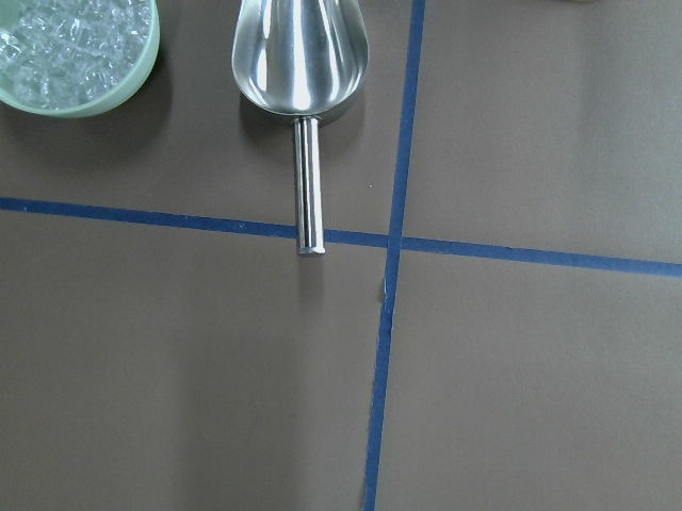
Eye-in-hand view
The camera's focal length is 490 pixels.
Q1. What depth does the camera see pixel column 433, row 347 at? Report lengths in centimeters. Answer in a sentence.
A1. The estimated depth of pixel column 433, row 347 from the camera is 37.3 cm.

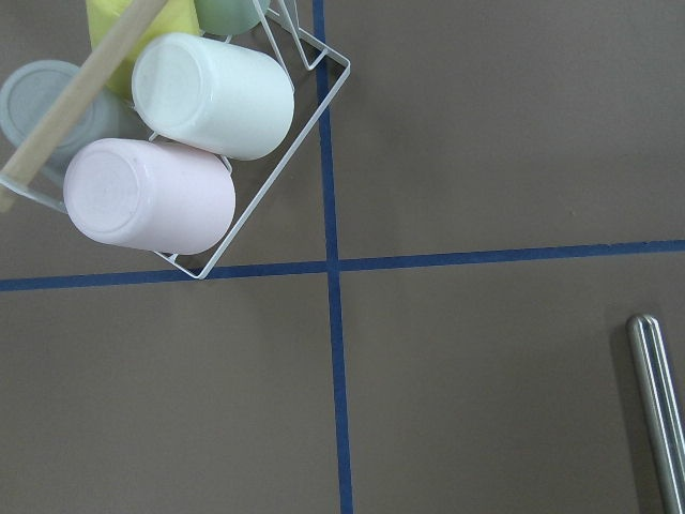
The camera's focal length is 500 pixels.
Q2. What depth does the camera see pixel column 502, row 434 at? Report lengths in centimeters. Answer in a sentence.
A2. The estimated depth of pixel column 502, row 434 from the camera is 40.5 cm.

